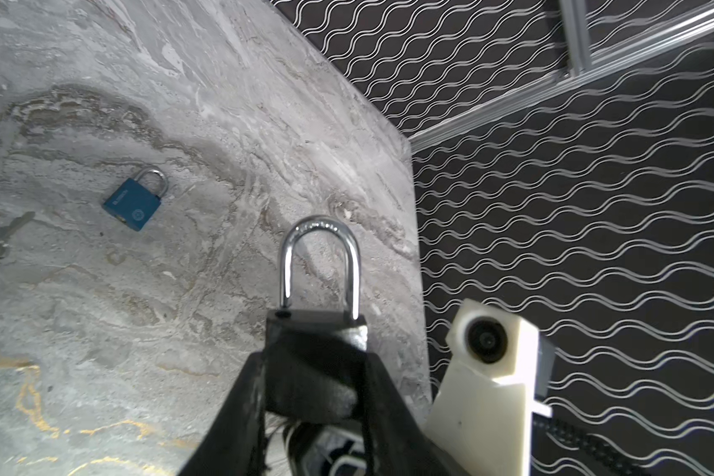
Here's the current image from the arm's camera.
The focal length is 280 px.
### The arm must reach the small blue padlock at <131, 204>, starting from the black padlock at <316, 342>; which direction across the image is that, left or right?
left

### Which way, right or left in the image, would the small blue padlock at <131, 204> be shoved if the black padlock at <316, 342> were pushed straight into it?
left

### Suppose a depth sensor read the black padlock at <316, 342> as exactly as far away as the small blue padlock at <131, 204>, and the reading for the small blue padlock at <131, 204> was accurate. Was the reading for the black padlock at <316, 342> too low or too high?
too high

